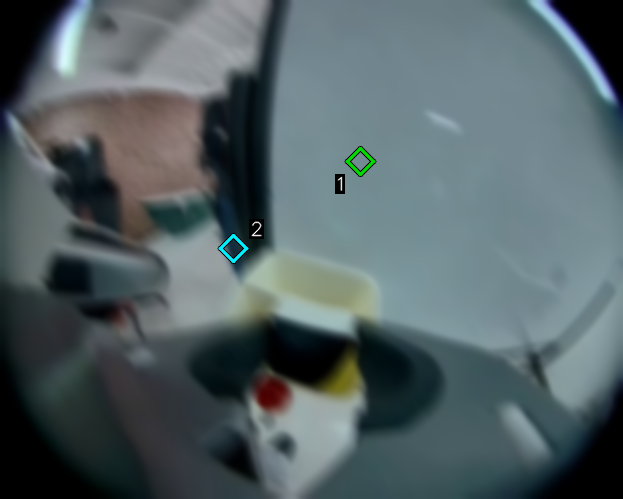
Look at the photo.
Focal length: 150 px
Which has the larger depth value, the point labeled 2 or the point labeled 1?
the point labeled 2
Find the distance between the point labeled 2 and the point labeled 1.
102.5cm
